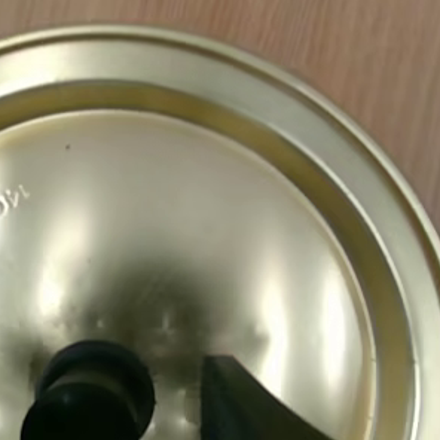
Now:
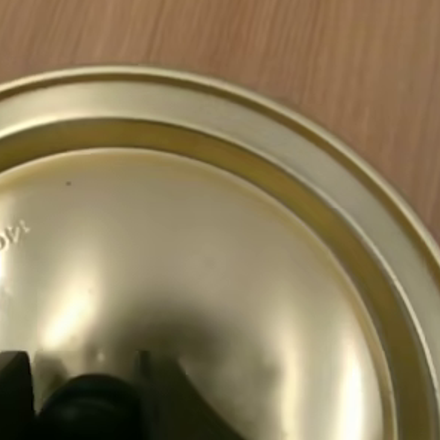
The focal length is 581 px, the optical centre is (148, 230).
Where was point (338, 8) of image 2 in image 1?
out of view
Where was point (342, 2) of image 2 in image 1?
out of view
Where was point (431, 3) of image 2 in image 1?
out of view
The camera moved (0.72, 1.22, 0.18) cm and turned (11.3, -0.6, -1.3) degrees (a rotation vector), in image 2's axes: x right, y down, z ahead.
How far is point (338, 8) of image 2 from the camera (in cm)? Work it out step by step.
Match in image 1: out of view, so can't triangulate
Depth ≈ 20.4 cm
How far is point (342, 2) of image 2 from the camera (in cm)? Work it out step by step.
Match in image 1: out of view, so can't triangulate
Depth ≈ 20.4 cm
